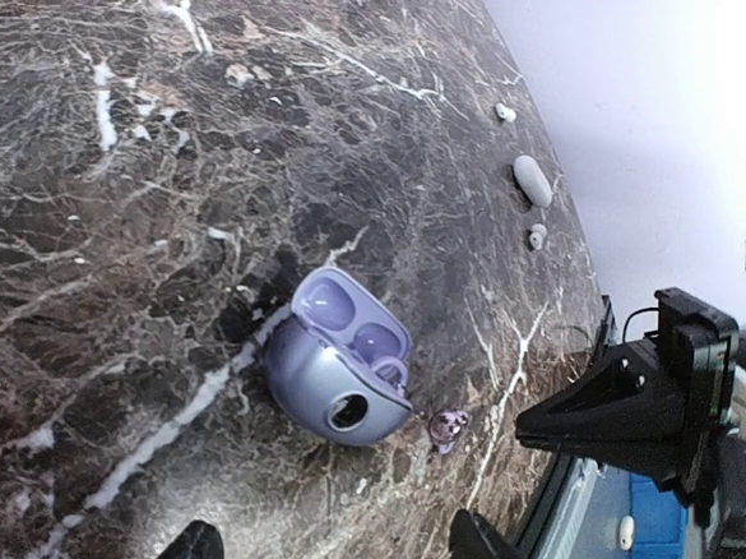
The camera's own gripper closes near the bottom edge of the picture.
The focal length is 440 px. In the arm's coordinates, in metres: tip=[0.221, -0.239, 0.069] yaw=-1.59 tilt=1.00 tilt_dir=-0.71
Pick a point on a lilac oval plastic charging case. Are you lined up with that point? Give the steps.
Lilac oval plastic charging case: at (336, 356)
Going straight down, the gripper lands at: (338, 540)
Offset right in the picture ≈ 0.025 m
Offset up in the picture ≈ 0.050 m
Picture right, in the arm's axes = (cos(yaw), sin(yaw)) = (cos(-1.59), sin(-1.59)) = (-0.019, -1.000)
Picture up, in the arm's axes = (-sin(yaw), cos(yaw)) = (1.000, -0.019)
Move = offset right * picture right + offset up * picture up = 0.025 * (-0.019, -1.000) + 0.050 * (1.000, -0.019) = (0.050, -0.026) m
Goal = tip + move = (0.221, -0.239) + (0.050, -0.026) = (0.271, -0.265) m
Distance to move = sqrt(0.050^2 + (-0.026)^2) = 0.056 m
Lined up (within 0.02 m)? 0.056 >= 0.02, so no
